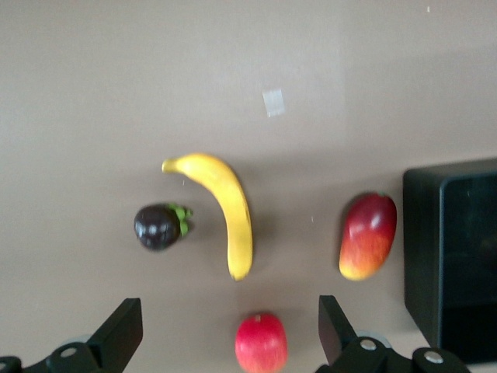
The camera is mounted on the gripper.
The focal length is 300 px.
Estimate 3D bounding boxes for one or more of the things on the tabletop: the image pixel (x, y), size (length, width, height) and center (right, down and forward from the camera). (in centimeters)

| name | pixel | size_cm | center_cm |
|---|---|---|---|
| red apple | [370, 226] | [11.6, 5.8, 5.5] | [15.1, 6.3, 39.7] |
| yellow banana | [207, 170] | [18.3, 7.6, 3.8] | [-3.3, 3.0, 40.0] |

